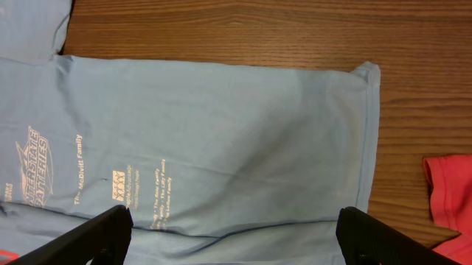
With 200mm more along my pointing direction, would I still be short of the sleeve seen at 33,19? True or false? True.
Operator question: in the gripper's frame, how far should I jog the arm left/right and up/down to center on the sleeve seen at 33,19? Left by 11in and up by 3in.
